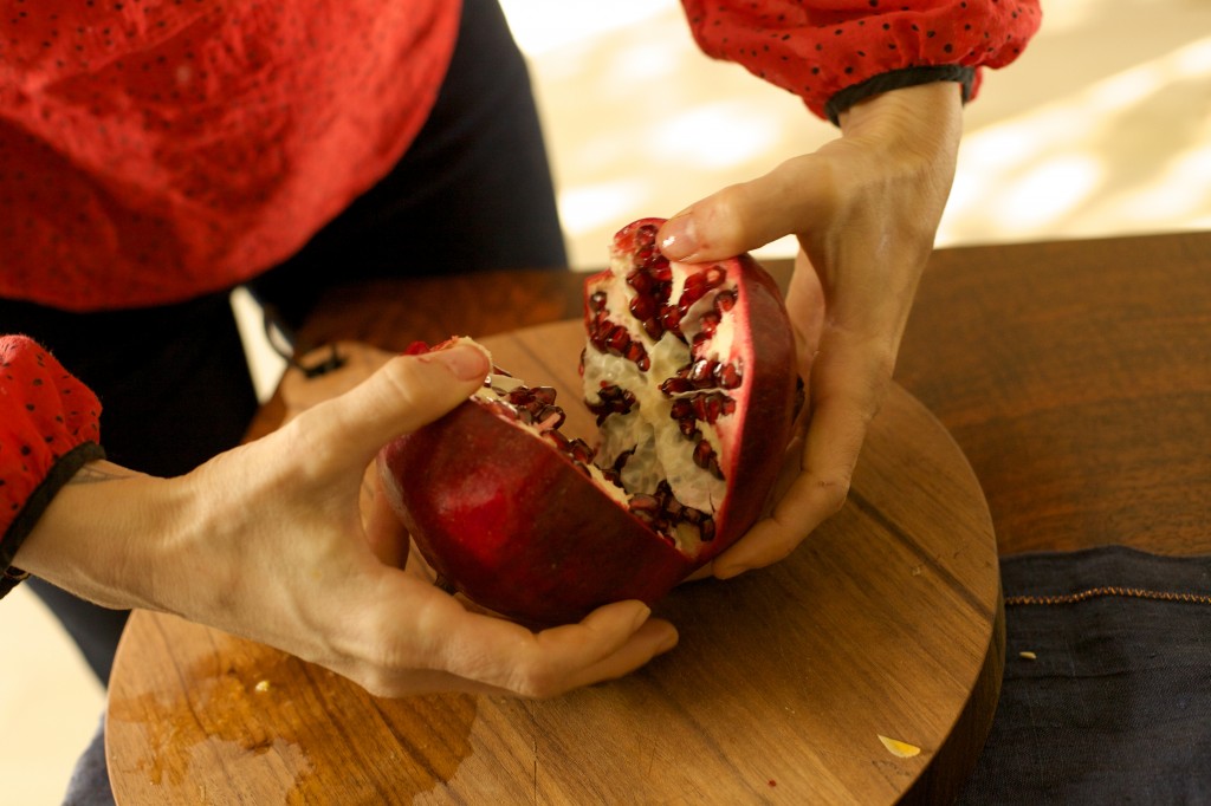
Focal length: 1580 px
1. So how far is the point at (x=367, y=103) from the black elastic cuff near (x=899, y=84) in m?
0.214 m
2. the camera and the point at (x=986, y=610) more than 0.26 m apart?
yes
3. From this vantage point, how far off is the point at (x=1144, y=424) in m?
0.596 m
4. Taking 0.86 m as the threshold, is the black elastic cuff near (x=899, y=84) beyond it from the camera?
no
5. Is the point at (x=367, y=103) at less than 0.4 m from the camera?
no
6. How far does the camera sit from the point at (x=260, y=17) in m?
0.578 m
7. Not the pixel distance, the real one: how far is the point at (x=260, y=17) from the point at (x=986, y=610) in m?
0.333 m
